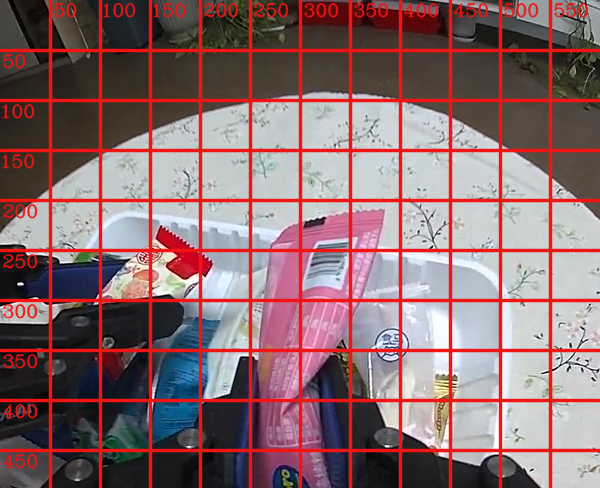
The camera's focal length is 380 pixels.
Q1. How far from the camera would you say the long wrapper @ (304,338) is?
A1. approximately 9.8 cm

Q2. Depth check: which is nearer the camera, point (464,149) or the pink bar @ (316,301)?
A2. the pink bar @ (316,301)

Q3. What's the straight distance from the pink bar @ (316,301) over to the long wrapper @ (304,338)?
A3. approximately 1.2 cm

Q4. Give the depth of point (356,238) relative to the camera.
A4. approximately 11.8 cm

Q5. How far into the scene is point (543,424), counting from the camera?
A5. approximately 15.9 cm

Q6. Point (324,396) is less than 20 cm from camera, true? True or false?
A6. true

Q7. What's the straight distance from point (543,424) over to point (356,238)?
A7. approximately 16.1 cm

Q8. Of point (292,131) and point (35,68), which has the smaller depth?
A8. point (292,131)

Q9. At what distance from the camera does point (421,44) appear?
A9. approximately 148.5 cm

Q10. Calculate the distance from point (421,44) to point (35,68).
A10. approximately 294.3 cm

